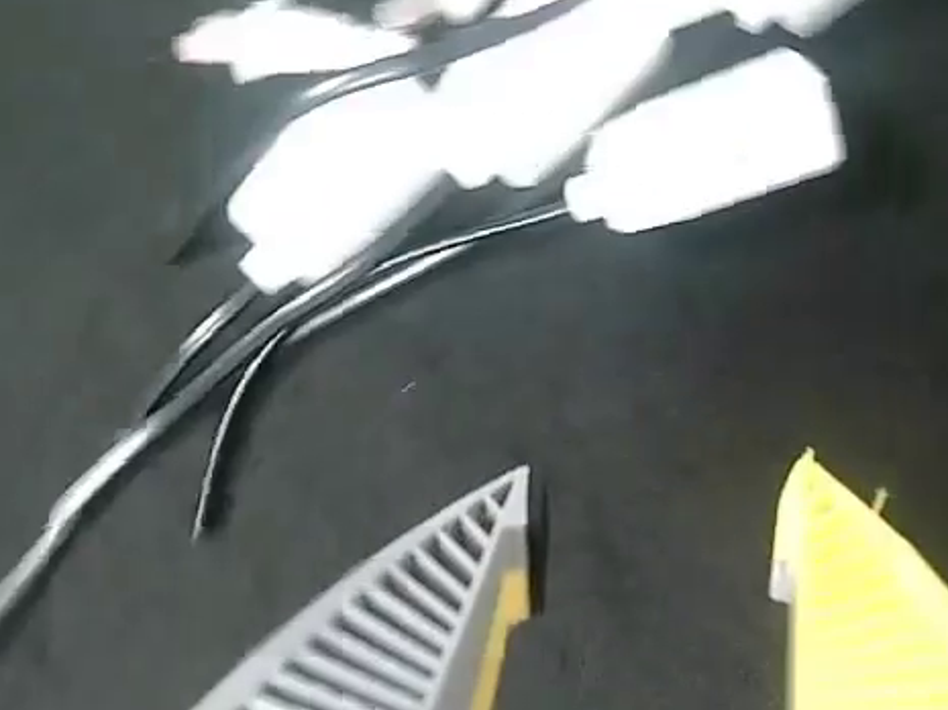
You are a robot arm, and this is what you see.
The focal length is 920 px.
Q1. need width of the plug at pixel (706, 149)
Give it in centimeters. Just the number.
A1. 2.7

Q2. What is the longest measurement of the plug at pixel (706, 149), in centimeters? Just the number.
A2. 6.3

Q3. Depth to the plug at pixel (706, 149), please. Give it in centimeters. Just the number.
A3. 19.5

